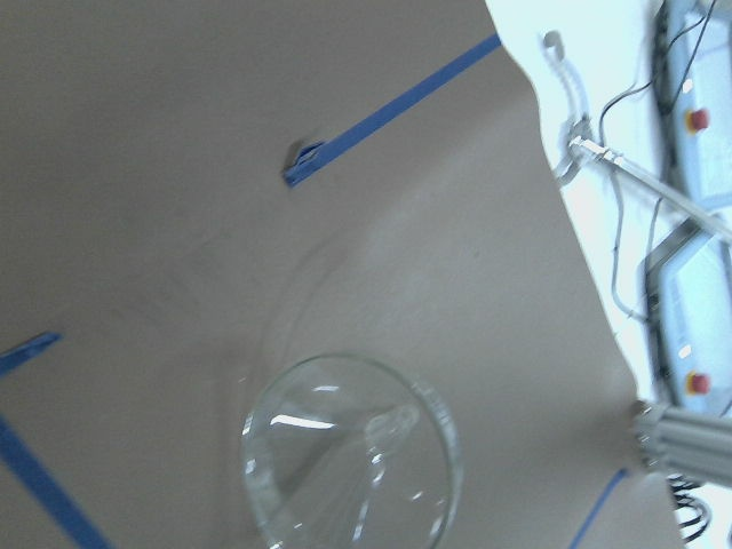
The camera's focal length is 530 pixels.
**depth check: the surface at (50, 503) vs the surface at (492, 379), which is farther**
the surface at (492, 379)

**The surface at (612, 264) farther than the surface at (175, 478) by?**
My estimate is 39.8 centimeters.

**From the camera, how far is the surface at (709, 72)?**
The surface at (709, 72) sits about 75.4 centimeters away.

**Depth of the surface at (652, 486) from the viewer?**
Looks like 52.3 centimeters.

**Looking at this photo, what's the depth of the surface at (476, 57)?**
The depth is 39.4 centimeters.

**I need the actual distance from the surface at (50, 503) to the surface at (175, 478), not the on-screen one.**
Just about 5.4 centimeters.

